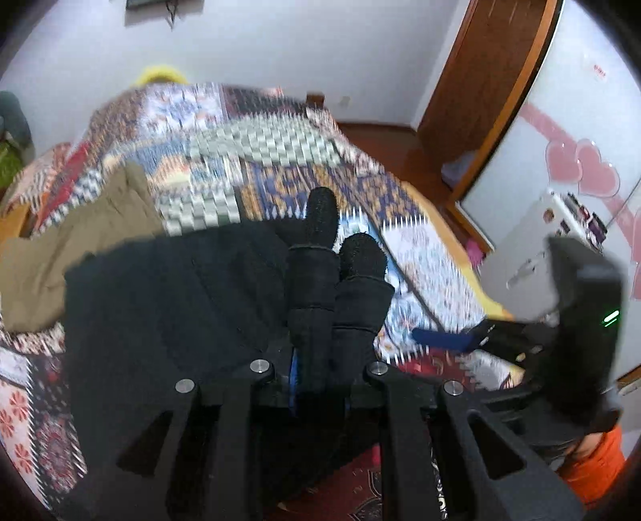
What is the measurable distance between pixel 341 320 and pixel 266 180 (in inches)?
10.30

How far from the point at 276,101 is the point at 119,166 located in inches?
15.56

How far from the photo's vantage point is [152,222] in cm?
21.2

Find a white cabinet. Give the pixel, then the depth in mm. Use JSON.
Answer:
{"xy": [529, 248], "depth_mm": 696}

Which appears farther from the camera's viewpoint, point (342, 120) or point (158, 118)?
point (342, 120)

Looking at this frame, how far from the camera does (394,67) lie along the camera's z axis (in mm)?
1418

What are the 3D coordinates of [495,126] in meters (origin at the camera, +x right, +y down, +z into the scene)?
(0.861, -0.658, 0.867)

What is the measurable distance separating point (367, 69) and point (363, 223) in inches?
66.56

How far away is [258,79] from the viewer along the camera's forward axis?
1145 mm

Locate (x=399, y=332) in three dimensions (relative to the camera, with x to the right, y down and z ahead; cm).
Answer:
(7.7, 7.4, 23.2)

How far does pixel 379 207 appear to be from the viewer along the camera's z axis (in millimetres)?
353

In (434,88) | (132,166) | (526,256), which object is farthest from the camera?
(434,88)

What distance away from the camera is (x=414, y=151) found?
1.828 meters

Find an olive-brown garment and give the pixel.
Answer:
(72, 240)

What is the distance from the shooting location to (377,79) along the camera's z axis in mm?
1476

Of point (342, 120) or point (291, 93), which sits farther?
point (342, 120)

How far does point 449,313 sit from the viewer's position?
0.860ft

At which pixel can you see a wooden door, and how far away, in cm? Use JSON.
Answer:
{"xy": [480, 80], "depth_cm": 119.5}

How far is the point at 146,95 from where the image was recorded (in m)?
0.393

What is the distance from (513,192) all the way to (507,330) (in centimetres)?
121.2
